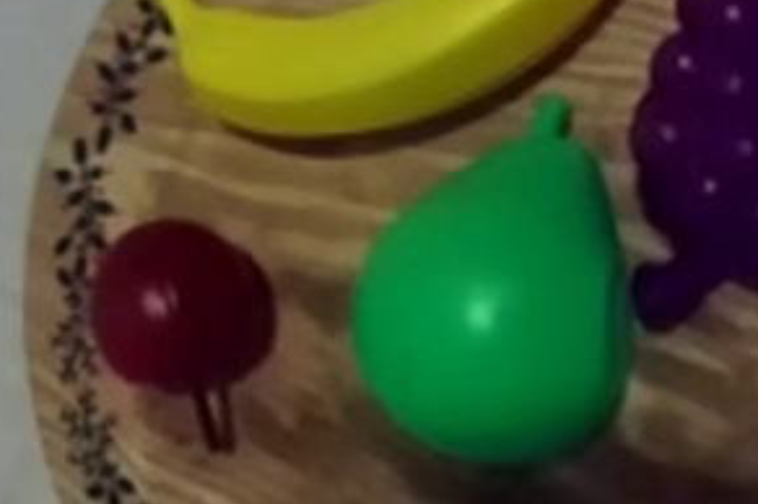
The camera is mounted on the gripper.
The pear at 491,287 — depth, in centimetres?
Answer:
22.2 cm.
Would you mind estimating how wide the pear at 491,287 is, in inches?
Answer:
2.7 in.
